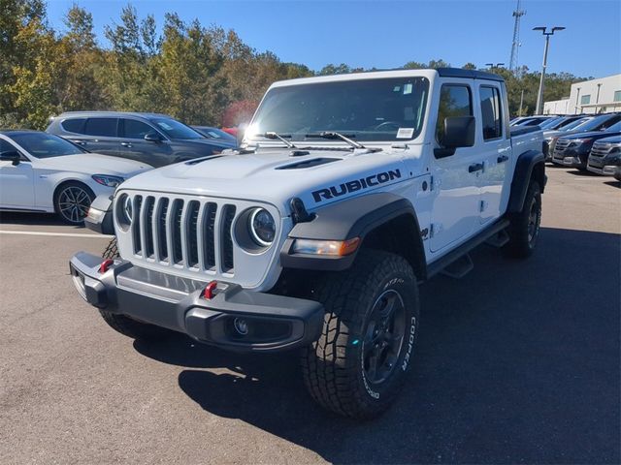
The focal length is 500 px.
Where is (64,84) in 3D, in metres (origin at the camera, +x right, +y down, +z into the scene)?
(-12.60, -7.58, 25.86)

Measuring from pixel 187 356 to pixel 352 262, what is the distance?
67.8 inches

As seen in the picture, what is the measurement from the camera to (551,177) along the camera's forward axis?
46.2 feet

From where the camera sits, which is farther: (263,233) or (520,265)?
(520,265)

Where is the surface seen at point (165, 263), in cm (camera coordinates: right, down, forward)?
(-82, 17, 285)

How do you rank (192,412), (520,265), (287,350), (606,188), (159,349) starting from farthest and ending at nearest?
(606,188)
(520,265)
(159,349)
(192,412)
(287,350)

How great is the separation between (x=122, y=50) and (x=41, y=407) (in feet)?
98.2

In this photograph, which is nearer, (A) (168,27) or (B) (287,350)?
(B) (287,350)

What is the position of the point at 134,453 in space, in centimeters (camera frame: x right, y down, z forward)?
(-90, 113, 258)

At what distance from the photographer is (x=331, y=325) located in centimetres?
254

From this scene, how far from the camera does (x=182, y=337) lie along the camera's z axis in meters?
3.95

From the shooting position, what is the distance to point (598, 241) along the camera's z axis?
683 centimetres

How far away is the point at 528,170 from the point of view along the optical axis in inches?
214

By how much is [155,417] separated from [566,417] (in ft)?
7.70

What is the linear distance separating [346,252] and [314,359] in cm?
59

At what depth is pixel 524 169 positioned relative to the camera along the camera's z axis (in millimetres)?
5445

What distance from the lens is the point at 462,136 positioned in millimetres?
3430

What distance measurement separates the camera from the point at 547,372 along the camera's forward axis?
133 inches

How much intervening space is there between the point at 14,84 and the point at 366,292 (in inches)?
729

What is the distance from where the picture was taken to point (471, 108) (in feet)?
14.2

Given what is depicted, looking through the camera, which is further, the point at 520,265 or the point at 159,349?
the point at 520,265

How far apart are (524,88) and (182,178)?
71725 millimetres

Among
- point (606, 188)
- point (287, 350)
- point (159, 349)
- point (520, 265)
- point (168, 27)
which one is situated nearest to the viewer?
point (287, 350)
